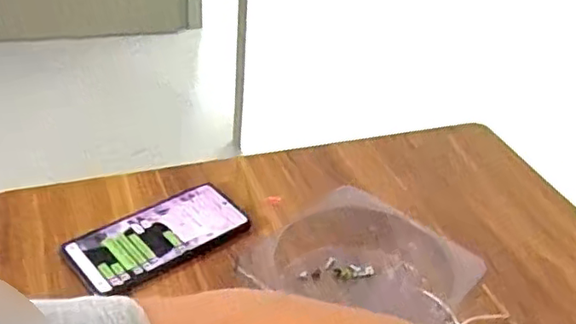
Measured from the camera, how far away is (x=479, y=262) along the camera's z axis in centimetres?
50.9

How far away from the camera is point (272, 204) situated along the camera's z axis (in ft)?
2.11

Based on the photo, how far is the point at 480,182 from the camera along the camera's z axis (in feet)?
2.27

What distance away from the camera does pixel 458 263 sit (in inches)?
20.31

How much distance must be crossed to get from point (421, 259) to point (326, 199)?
11.7 centimetres

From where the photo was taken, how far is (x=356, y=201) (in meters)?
0.58

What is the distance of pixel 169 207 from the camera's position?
2.025 ft

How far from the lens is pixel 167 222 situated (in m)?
0.60

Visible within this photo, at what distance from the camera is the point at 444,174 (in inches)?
27.38

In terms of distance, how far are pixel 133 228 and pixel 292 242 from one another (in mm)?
152

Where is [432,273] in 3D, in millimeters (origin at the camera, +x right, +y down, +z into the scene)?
(142, 110, 596)

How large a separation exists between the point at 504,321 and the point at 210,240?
27.9 cm

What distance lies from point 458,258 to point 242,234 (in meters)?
0.21

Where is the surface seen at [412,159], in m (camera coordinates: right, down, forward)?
(0.147, -0.003, 0.718)

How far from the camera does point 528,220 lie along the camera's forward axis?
25.62 inches

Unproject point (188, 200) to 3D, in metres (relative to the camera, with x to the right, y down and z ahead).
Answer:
(-0.101, 0.040, 0.622)
